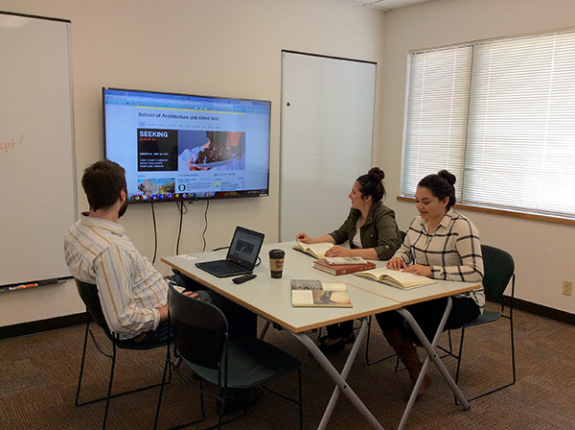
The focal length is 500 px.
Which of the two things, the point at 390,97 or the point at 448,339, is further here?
the point at 390,97

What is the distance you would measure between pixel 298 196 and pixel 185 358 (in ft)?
9.59

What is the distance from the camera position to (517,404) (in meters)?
2.81

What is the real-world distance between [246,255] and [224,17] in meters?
2.36

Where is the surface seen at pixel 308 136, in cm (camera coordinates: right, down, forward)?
(20, -77, 489)

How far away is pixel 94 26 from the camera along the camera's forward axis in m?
3.59

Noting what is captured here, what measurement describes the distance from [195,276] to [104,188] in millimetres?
686

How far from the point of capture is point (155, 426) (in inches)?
92.0

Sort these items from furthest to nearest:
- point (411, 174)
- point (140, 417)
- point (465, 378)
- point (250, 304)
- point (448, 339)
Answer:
point (411, 174) > point (448, 339) > point (465, 378) > point (140, 417) > point (250, 304)

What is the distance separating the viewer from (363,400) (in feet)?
9.25

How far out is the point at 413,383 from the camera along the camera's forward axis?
2814 millimetres

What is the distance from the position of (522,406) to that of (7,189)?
11.5ft

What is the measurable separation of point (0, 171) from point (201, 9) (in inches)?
78.2

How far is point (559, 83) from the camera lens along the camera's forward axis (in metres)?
4.04

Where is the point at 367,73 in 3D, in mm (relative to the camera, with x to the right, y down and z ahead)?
(853, -1507, 5285)

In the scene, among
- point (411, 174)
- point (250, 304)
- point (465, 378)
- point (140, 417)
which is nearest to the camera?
point (250, 304)

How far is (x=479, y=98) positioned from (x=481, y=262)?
8.09 ft

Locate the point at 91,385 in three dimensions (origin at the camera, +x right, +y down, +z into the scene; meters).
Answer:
(-1.15, 1.00, 2.91)

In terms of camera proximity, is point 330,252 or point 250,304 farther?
point 330,252

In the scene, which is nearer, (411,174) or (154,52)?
(154,52)

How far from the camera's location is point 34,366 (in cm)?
315

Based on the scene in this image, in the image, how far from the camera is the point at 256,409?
106 inches

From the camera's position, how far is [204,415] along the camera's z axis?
2604mm
